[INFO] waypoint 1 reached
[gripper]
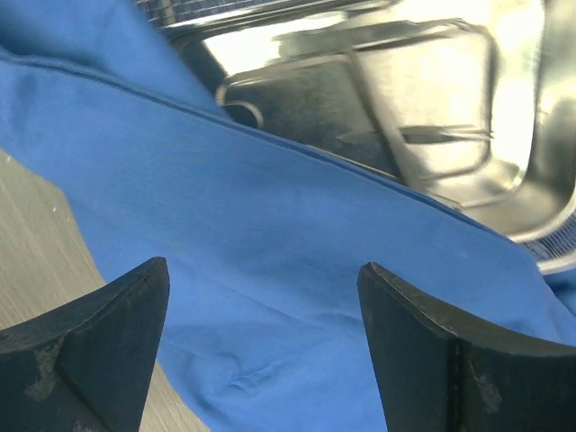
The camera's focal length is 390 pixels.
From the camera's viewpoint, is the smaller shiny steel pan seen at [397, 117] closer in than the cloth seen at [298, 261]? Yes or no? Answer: No.
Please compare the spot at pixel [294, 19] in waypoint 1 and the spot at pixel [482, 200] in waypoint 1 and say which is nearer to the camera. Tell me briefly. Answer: Should be the spot at pixel [294, 19] in waypoint 1.
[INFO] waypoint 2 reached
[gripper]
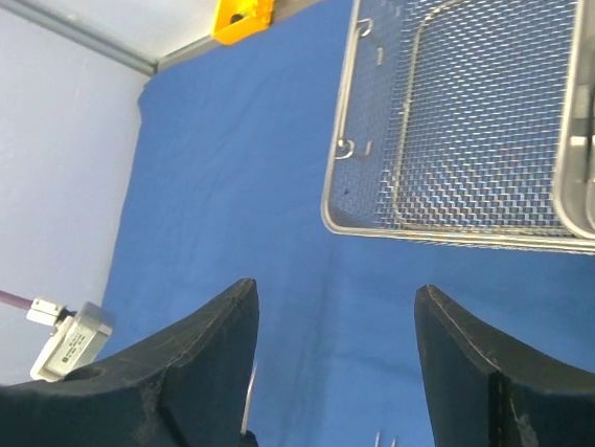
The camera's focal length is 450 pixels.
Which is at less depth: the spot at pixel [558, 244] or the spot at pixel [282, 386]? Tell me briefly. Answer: Closer: the spot at pixel [558, 244]
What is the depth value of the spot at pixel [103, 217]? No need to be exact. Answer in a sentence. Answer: It's about 905 mm away.
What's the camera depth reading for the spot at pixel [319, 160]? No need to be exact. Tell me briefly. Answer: Depth: 492 mm.
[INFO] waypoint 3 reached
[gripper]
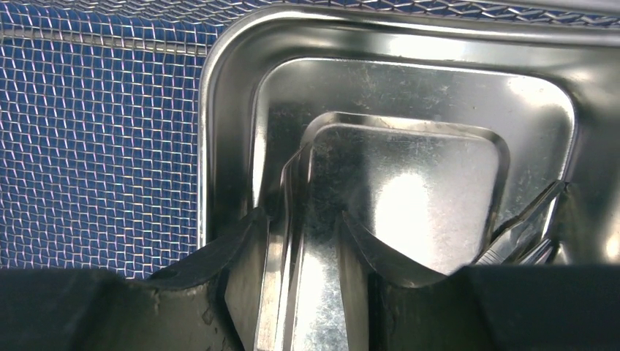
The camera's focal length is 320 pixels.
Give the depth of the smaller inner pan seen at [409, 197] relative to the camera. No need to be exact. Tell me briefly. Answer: 148 mm or so.
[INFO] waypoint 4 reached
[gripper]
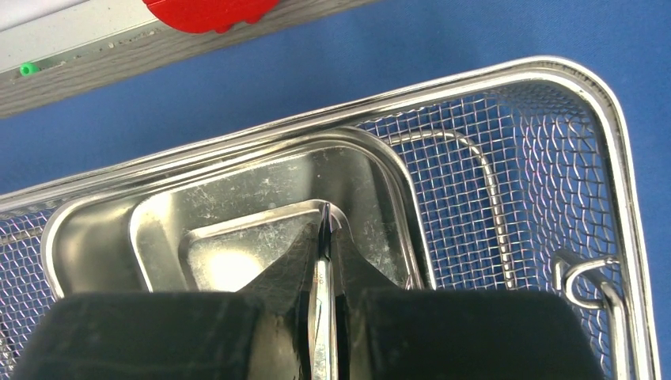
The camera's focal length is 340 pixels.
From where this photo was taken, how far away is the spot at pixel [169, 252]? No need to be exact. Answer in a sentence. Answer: Its depth is about 186 mm.
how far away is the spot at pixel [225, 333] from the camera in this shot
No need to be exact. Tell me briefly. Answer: 32 mm or so.
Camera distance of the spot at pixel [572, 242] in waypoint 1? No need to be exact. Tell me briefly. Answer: Around 240 mm.
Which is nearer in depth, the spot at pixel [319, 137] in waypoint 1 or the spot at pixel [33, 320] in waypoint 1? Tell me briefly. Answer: The spot at pixel [33, 320] in waypoint 1.
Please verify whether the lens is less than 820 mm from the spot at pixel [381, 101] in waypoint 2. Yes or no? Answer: Yes.
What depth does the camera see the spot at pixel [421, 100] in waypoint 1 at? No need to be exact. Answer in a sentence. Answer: The camera is 259 mm from the spot at pixel [421, 100] in waypoint 1.
